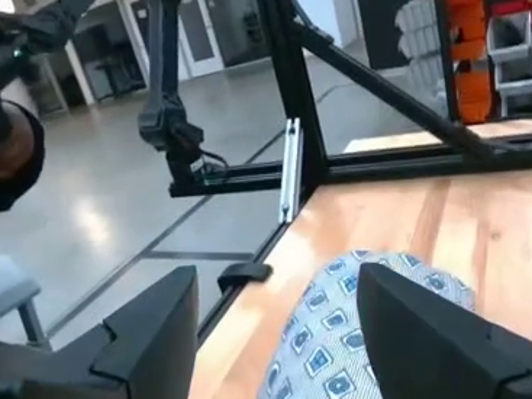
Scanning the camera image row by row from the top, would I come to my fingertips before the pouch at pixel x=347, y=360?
yes
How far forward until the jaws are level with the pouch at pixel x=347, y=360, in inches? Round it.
5 inches
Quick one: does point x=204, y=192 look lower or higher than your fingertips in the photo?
higher
